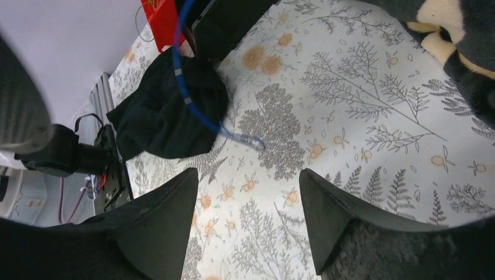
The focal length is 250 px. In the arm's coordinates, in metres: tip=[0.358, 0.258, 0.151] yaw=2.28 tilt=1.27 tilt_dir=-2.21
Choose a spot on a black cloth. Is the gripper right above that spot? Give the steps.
Black cloth: at (159, 128)
Spot straight below the gripper: (330, 196)
Offset right in the image ≈ -0.257 m
Offset up in the image ≈ 0.123 m
Image right, in the arm's axes = (cos(yaw), sin(yaw)) = (cos(2.28), sin(2.28)) = (-0.651, 0.759)
Image up, in the arm's axes = (-sin(yaw), cos(yaw)) = (-0.759, -0.651)
Move = offset right · image right + offset up · image up = -0.257 · (-0.651, 0.759) + 0.123 · (-0.759, -0.651) = (0.074, -0.275) m
Goal = tip + move = (0.358, 0.258) + (0.074, -0.275) = (0.432, -0.017) m
Distance to move = √(0.074² + (-0.275)²) = 0.285 m
Lined up (within 0.02 m)? 0.285 ≥ 0.02, so no
